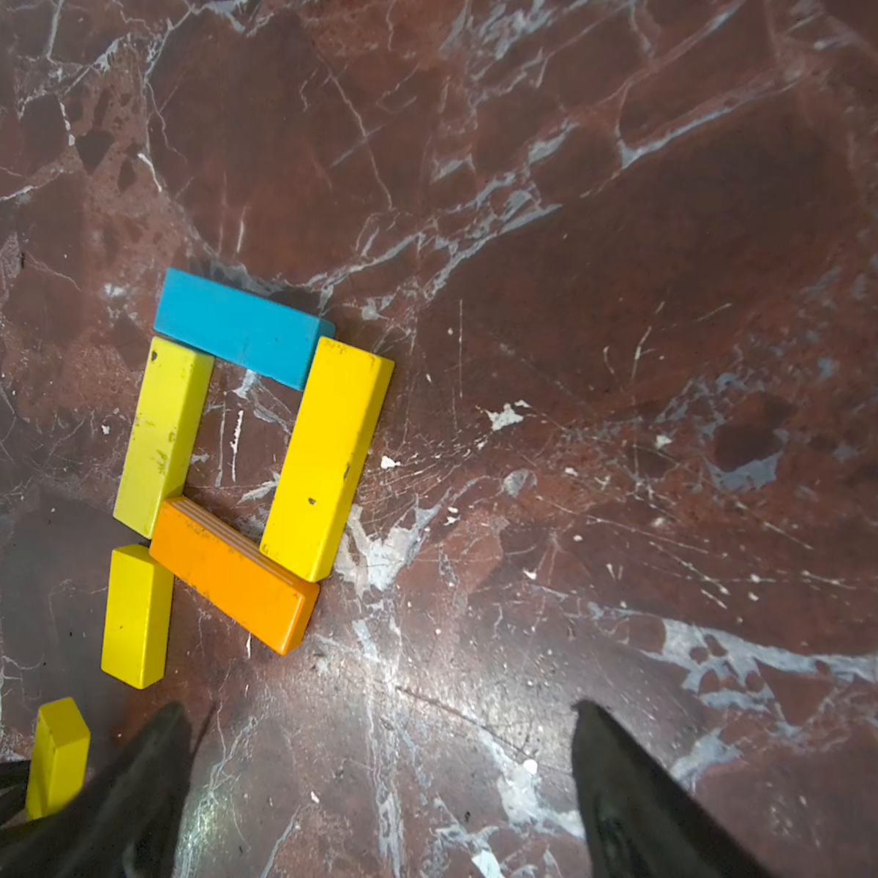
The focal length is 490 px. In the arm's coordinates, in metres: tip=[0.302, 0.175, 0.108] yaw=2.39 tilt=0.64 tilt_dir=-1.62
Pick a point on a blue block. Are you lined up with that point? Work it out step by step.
Blue block: at (224, 321)
Going straight down, the gripper lands at: (495, 589)
Offset right in the picture ≈ -0.117 m
Offset up in the picture ≈ 0.102 m
Picture right, in the arm's axes = (cos(yaw), sin(yaw)) = (cos(2.39), sin(2.39)) = (-0.731, 0.683)
Picture up, in the arm's axes = (-sin(yaw), cos(yaw)) = (-0.683, -0.731)
Move = offset right * picture right + offset up * picture up = -0.117 * (-0.731, 0.683) + 0.102 * (-0.683, -0.731) = (0.016, -0.154) m
Goal = tip + move = (0.302, 0.175) + (0.016, -0.154) = (0.318, 0.021) m
Length of the move = sqrt(0.016^2 + (-0.154)^2) = 0.155 m
Lined up (within 0.02 m)? 0.155 >= 0.02, so no
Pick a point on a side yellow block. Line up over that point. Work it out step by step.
Side yellow block: at (64, 736)
Going straight down, the gripper lands at: (495, 589)
Offset right in the picture ≈ -0.202 m
Offset up in the picture ≈ -0.084 m
Picture right, in the arm's axes = (cos(yaw), sin(yaw)) = (cos(2.39), sin(2.39)) = (-0.731, 0.683)
Picture up, in the arm's axes = (-sin(yaw), cos(yaw)) = (-0.683, -0.731)
Move = offset right * picture right + offset up * picture up = -0.202 * (-0.731, 0.683) + (-0.084) * (-0.683, -0.731) = (0.205, -0.077) m
Goal = tip + move = (0.302, 0.175) + (0.205, -0.077) = (0.507, 0.098) m
Length of the move = sqrt(0.205^2 + (-0.077)^2) = 0.219 m
Lined up before the move (within 0.02 m)? 0.219 >= 0.02, so no
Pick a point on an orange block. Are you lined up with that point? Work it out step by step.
Orange block: at (210, 556)
Going straight down, the gripper lands at: (495, 589)
Offset right in the picture ≈ -0.127 m
Offset up in the picture ≈ 0.002 m
Picture right, in the arm's axes = (cos(yaw), sin(yaw)) = (cos(2.39), sin(2.39)) = (-0.731, 0.683)
Picture up, in the arm's axes = (-sin(yaw), cos(yaw)) = (-0.683, -0.731)
Move = offset right * picture right + offset up * picture up = -0.127 * (-0.731, 0.683) + 0.002 * (-0.683, -0.731) = (0.091, -0.088) m
Goal = tip + move = (0.302, 0.175) + (0.091, -0.088) = (0.393, 0.087) m
Length of the move = sqrt(0.091^2 + (-0.088)^2) = 0.127 m
Lined up (within 0.02 m)? 0.127 >= 0.02, so no
